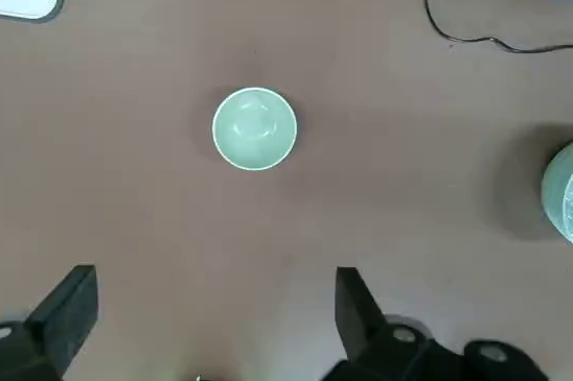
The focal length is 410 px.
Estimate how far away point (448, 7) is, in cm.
60.2
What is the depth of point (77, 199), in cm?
64.9
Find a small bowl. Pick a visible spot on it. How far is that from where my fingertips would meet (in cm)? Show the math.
Where the fingertips would meet: at (218, 274), depth ≈ 15.6 cm
Small bowl: at (254, 128), depth ≈ 61.8 cm
Ahead = object depth - fingertip depth = 61.8 - 15.6 = 46.2 cm
Right of the fingertips ≈ 3.0 cm
Down from the fingertips ≈ -7.1 cm
Straight-line distance = √(ahead² + right² + down²) = √(46.2² + 3.0² + (-7.1)²) = 46.8 cm
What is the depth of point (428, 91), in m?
0.63
